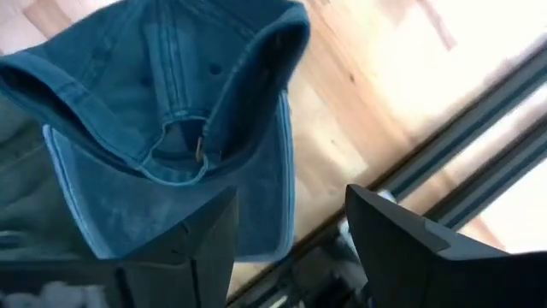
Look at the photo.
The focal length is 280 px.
Need the closer of pixel (465, 28) and pixel (155, 244) to the camera. Answer in a sentence. Of pixel (465, 28) and pixel (155, 244), the one in front from the camera's view is pixel (155, 244).
Can you tell how far pixel (431, 45) is from the camera? [cm] Answer in a sentence. Pixel (431, 45) has a depth from the camera of 24.9cm.
Checking: how far is pixel (49, 180) from my camera right now? [cm] Answer in a sentence. In camera coordinates, pixel (49, 180) has a depth of 21.2cm.
Along the viewing direction, how far away is pixel (380, 127)? [cm] Answer in a sentence. The range from the camera to pixel (380, 127) is 25.0cm.
Estimate the camera's range to pixel (471, 144). [cm] Answer in a sentence. From the look of it, pixel (471, 144) is 25.0cm from the camera.
Are the camera and pixel (521, 135) less than 20cm apart? Answer yes or no. no
